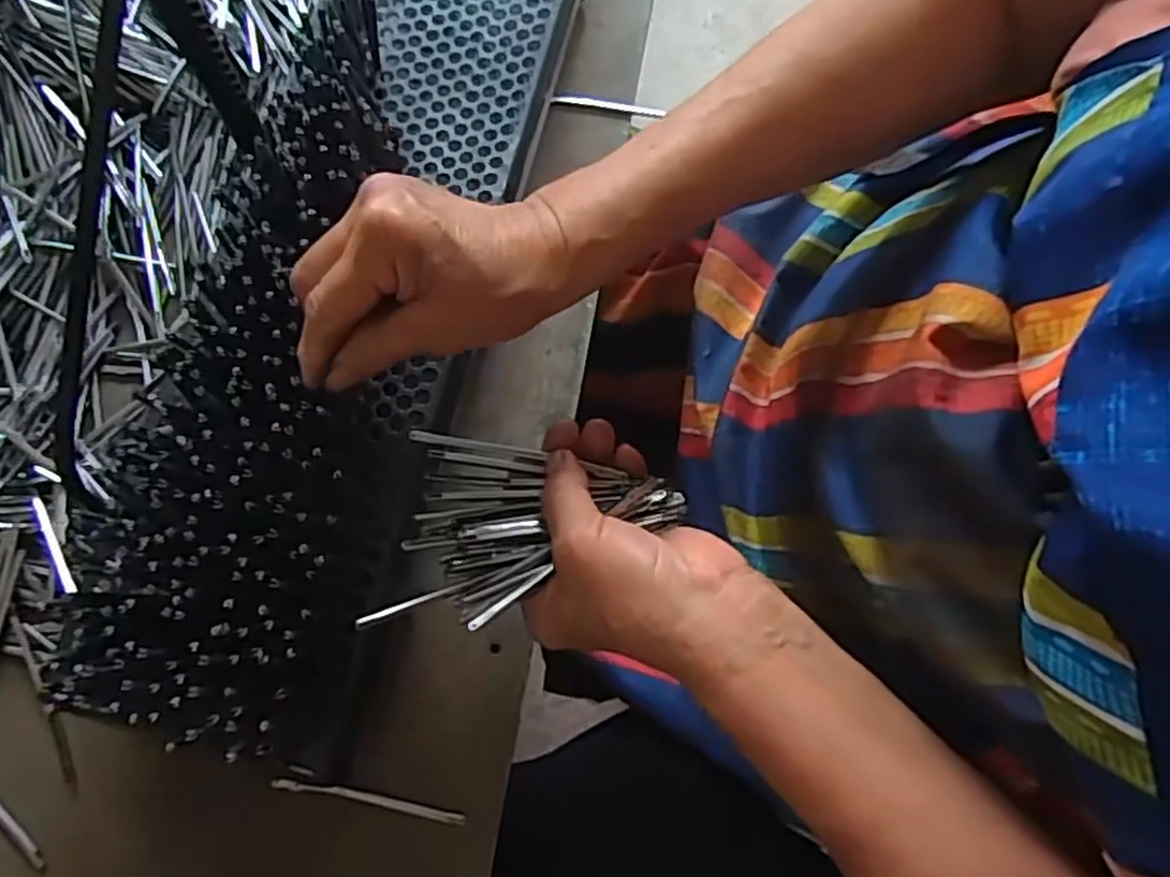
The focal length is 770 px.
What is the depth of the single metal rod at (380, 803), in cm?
41.7
